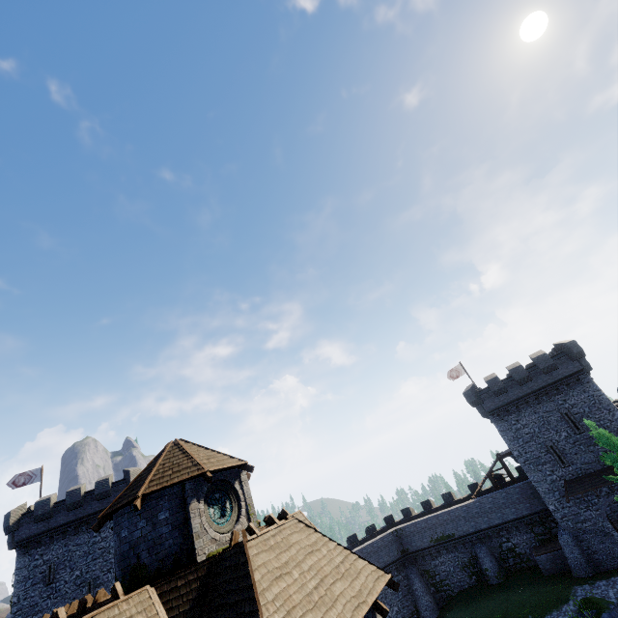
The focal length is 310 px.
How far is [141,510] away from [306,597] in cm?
676

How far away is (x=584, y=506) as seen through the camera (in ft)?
91.2

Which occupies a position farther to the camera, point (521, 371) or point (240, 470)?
point (521, 371)

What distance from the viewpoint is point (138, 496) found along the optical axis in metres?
11.5

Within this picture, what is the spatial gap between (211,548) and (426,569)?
36132 millimetres

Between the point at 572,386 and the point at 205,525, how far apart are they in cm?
3511

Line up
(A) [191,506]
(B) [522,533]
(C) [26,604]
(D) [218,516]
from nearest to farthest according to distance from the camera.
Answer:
(A) [191,506]
(D) [218,516]
(C) [26,604]
(B) [522,533]

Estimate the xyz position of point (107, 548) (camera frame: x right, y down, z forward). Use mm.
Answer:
(-19496, 23236, 29922)

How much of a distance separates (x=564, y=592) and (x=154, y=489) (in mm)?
33839

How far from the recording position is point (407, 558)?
1446 inches

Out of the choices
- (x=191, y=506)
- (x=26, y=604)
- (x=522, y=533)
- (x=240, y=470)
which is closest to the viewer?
(x=191, y=506)

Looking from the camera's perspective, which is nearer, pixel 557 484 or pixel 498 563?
pixel 557 484

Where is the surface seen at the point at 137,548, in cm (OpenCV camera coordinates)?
(-621, 870, 1120)

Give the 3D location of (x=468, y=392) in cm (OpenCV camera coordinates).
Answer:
(1763, 922, 3409)

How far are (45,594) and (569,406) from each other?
5140cm

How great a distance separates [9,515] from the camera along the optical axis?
29328 mm

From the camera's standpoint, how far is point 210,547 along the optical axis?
11625 mm

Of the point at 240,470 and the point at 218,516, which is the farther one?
the point at 240,470

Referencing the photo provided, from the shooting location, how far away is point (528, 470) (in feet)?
99.9

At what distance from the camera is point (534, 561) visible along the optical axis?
1226 inches

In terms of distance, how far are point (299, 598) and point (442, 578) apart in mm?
36393

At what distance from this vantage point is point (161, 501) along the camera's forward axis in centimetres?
1178

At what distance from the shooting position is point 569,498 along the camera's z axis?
2845 centimetres
